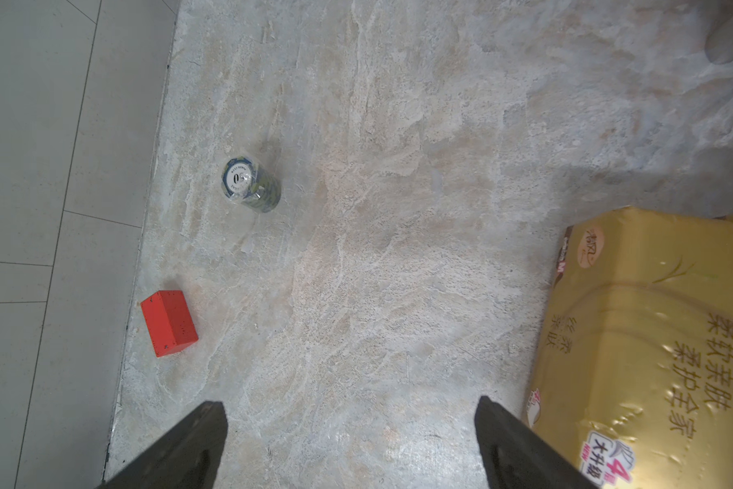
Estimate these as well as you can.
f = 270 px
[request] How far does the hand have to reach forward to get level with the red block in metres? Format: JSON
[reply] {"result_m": 0.153}
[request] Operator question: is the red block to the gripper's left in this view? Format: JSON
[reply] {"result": true}
